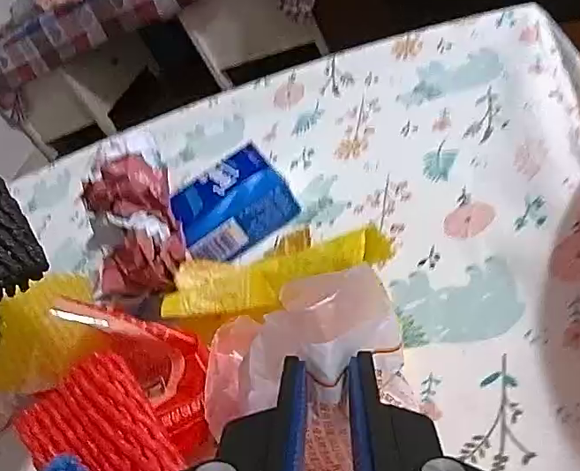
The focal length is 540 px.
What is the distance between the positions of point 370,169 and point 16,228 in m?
0.176

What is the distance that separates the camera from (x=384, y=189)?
26.3cm

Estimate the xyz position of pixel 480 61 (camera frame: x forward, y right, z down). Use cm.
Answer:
(29.4, 11.1, -10.3)

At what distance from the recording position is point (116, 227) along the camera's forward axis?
0.810 feet

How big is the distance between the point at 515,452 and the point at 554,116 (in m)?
0.160

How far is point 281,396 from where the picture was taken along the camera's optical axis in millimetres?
101

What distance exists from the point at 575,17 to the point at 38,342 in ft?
4.293

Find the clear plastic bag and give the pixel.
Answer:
(326, 335)

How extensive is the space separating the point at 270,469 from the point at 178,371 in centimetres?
12.7

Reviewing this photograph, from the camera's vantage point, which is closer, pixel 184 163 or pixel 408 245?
pixel 408 245

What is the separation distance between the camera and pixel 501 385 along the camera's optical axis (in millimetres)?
165

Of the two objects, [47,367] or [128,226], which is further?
[128,226]

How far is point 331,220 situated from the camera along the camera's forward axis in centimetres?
26.4

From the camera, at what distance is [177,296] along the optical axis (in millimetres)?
224

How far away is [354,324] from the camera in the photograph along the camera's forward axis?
4.82 inches

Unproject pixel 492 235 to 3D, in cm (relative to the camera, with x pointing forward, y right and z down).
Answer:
(21.0, 8.1, 0.0)

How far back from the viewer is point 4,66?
1674mm

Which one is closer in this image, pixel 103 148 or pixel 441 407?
pixel 441 407
